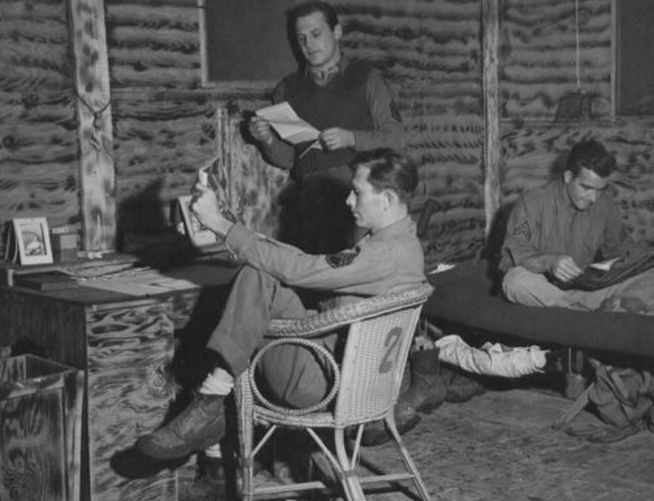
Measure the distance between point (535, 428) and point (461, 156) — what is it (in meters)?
2.90

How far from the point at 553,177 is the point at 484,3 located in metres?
1.54

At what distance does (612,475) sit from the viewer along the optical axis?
17.9 ft

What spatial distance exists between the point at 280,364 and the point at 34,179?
2327 mm

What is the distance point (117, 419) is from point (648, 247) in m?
4.13

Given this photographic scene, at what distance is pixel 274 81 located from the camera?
23.8 feet

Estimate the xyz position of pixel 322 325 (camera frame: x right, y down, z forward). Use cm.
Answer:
(-2, 31, 438)

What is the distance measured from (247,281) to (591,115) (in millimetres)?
4490

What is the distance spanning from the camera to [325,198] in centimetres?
694

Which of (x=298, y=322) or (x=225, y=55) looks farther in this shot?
(x=225, y=55)

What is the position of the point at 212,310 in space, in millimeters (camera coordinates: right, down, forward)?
(-578, 304, 5331)

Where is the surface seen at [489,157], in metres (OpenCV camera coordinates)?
(1.36, -0.78, 8.71)

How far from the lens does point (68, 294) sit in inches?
201

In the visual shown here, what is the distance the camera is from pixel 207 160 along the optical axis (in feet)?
22.7

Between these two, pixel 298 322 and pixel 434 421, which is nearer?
pixel 298 322

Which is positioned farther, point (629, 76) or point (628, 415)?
point (629, 76)

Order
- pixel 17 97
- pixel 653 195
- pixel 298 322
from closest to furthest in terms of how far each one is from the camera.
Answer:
pixel 298 322 → pixel 17 97 → pixel 653 195

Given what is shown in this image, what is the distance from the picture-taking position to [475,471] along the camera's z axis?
18.3ft

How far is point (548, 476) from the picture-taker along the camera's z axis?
547 centimetres

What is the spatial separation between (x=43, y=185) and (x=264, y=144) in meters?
1.47

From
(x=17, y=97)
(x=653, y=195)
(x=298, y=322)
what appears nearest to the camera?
(x=298, y=322)

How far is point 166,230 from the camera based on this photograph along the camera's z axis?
264 inches

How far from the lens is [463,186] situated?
8.59 m
